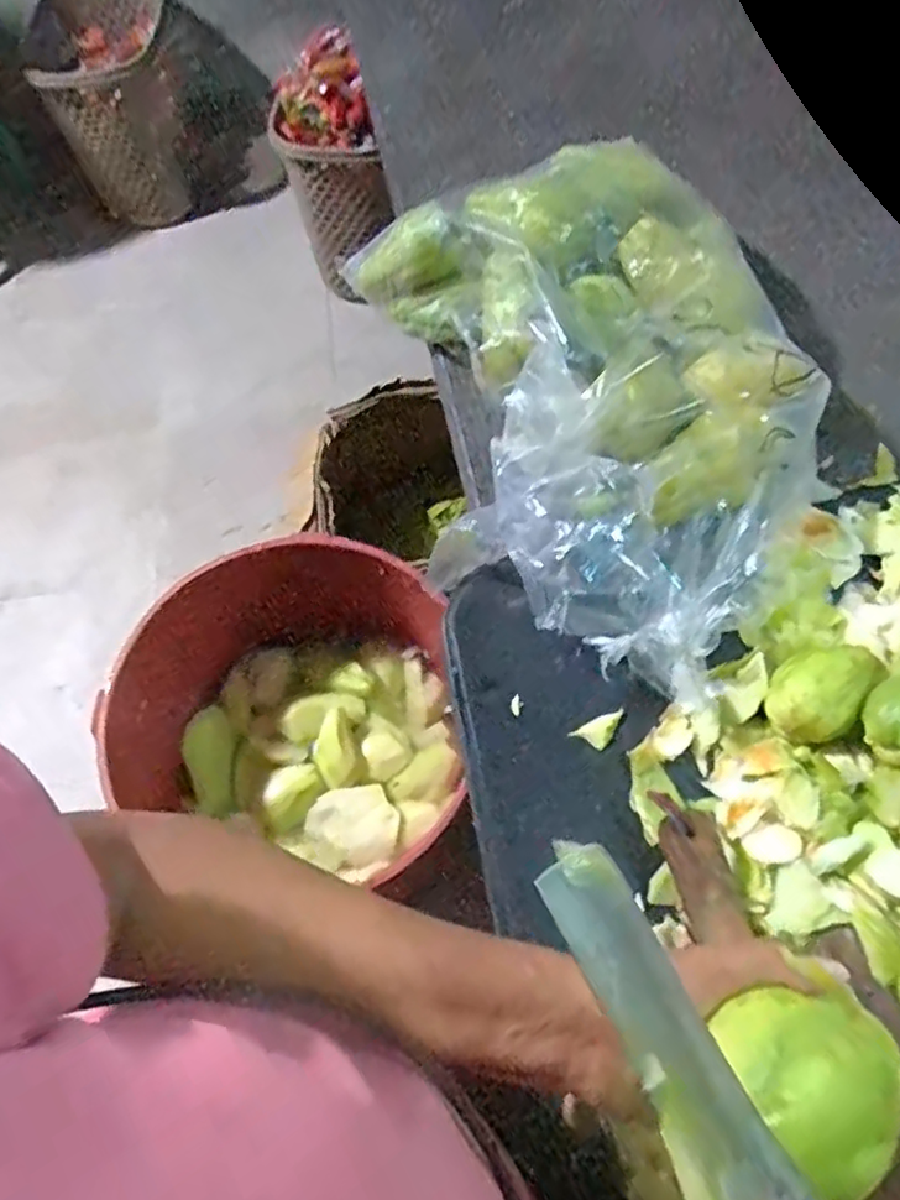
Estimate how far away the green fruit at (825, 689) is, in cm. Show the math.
Edges: (771, 677), (885, 677)
True span ≈ 9.1 cm
Span in pixels = 885 - 771 = 114 px
Focal length ≈ 760 px
Distance from the camera = focal length × true span / span in pixels = 760 × 9.1 / 114 = 60.7 cm
